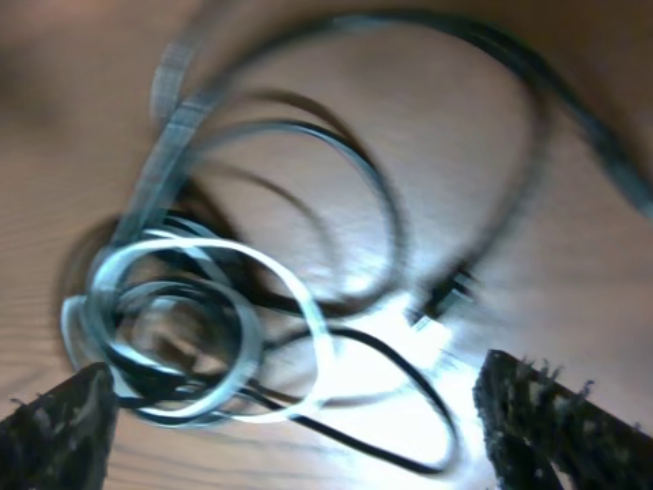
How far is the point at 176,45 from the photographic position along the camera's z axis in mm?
182

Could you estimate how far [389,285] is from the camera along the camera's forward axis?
193mm

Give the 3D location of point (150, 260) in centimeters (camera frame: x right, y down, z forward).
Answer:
(-8.9, 0.8, 21.5)

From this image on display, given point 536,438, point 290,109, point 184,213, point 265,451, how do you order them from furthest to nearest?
1. point 265,451
2. point 184,213
3. point 290,109
4. point 536,438

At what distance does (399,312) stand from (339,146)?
76mm

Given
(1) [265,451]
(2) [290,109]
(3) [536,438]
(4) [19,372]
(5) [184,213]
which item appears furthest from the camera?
(4) [19,372]

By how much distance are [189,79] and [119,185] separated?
0.067m

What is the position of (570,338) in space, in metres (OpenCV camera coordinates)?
(0.094, 0.036, 0.180)

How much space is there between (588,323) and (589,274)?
2.0 centimetres

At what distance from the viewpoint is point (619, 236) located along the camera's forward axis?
16.4 centimetres

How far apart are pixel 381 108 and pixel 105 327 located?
0.174 metres

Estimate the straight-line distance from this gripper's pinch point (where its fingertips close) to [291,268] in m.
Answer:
0.111

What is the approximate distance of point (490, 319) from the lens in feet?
0.610

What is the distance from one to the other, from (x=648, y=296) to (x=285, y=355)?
0.149 metres

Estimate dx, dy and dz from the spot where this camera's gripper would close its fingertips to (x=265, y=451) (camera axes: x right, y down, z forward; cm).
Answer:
(-2.5, 8.0, 14.8)

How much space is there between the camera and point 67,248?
23.5cm

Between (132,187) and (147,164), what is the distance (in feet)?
0.053

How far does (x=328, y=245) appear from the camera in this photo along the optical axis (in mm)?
194

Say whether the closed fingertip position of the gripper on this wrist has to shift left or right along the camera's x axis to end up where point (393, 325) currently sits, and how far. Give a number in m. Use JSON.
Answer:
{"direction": "right", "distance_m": 0.038}

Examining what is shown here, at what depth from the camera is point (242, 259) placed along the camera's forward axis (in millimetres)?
208

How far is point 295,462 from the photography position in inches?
9.40

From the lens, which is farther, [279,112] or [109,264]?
[109,264]

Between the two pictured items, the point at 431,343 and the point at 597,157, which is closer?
the point at 597,157

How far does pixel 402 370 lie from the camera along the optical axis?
20.4 centimetres

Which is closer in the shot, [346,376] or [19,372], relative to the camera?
[346,376]

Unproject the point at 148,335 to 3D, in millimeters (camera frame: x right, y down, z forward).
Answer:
(-99, 50, 236)

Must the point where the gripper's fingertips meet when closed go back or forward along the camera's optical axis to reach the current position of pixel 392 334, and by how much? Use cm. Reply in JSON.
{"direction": "forward", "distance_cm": 10.5}
